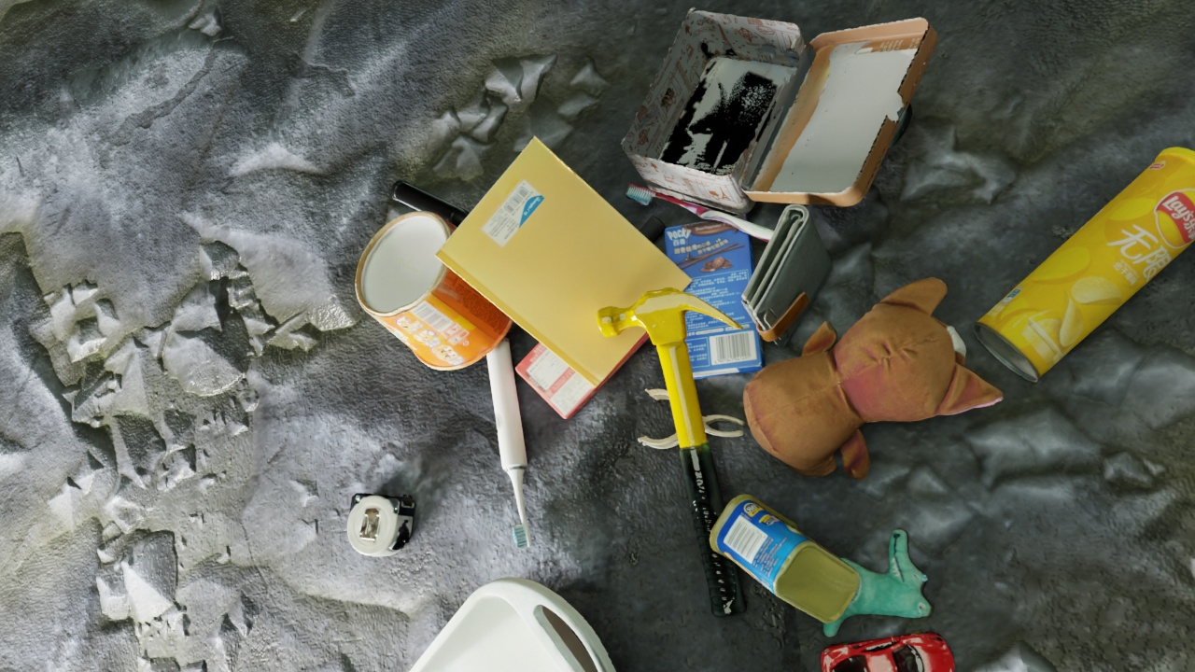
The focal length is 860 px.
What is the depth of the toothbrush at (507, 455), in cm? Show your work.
Opposite edges: (498, 343), (526, 547)
Actual span across the line of sight ≈ 21.3 cm
Span in the image = √((526 − 498)² + (547 − 343)²) = 206 px
Depth = focal length × actual span ÷ span in the image = 860 × 21.3 ÷ 206 = 88.9 cm
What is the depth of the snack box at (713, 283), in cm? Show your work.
Opposite edges: (704, 221), (725, 374)
Actual span across the line of sight ≈ 15.3 cm
Span in the image = √((725 − 704)² + (374 − 221)²) = 154 px
Depth = focal length × actual span ÷ span in the image = 860 × 15.3 ÷ 154 = 85.4 cm
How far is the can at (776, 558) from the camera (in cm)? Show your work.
Opposite edges: (721, 513), (848, 606)
Actual span across the line of sight ≈ 13.1 cm
Span in the image = √((848 − 721)² + (606 − 513)²) = 157 px
Depth = focal length × actual span ÷ span in the image = 860 × 13.1 ÷ 157 = 71.8 cm
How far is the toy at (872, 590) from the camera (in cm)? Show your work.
Opposite edges: (823, 630), (932, 607)
Actual span across the line of sight ≈ 9.5 cm
Span in the image = √((932 − 823)² + (630 − 607)²) = 111 px
Depth = focal length × actual span ÷ span in the image = 860 × 9.5 ÷ 111 = 73.6 cm
